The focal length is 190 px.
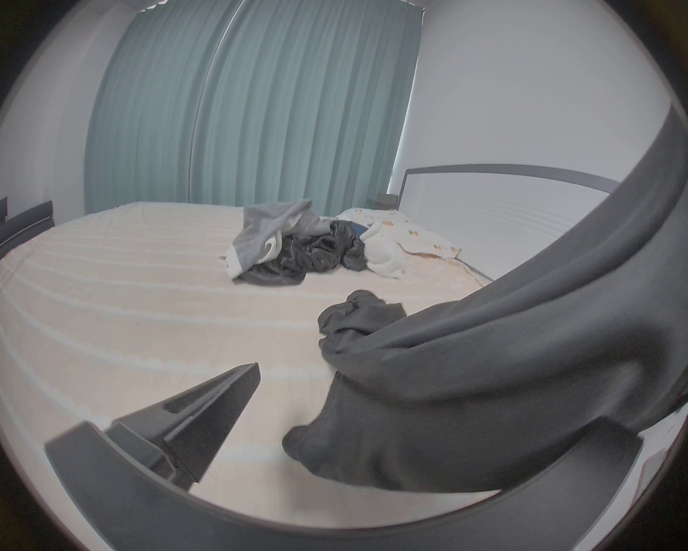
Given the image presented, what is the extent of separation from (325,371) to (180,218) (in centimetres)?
87.8

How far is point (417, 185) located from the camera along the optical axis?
105.1cm

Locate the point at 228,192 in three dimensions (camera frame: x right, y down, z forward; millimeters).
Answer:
(-948, -682, 1314)

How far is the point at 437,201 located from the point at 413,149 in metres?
0.604

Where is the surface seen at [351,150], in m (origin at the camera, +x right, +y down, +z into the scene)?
(0.066, -1.040, 1.373)

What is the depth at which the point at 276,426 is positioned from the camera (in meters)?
0.122

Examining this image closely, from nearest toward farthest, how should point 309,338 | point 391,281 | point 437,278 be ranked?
1. point 309,338
2. point 391,281
3. point 437,278

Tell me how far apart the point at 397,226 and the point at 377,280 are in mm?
393

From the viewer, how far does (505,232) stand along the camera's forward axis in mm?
513

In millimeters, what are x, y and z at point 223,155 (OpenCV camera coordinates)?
(-963, -961, 1167)

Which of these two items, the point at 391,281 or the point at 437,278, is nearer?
the point at 391,281

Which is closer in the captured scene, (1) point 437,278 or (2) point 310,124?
(1) point 437,278

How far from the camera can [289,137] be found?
4.011ft

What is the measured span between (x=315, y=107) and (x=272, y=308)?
162.5cm

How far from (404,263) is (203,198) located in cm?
168.8

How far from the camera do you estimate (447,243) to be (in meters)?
0.766

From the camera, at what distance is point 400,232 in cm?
71.3

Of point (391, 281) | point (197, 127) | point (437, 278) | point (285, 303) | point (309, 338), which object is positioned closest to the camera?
point (309, 338)

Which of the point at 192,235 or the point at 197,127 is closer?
the point at 192,235

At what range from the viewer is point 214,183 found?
125.0 centimetres

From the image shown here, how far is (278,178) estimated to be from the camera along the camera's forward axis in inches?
53.16

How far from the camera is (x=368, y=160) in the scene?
4.730 ft

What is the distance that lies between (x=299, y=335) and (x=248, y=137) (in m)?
1.630
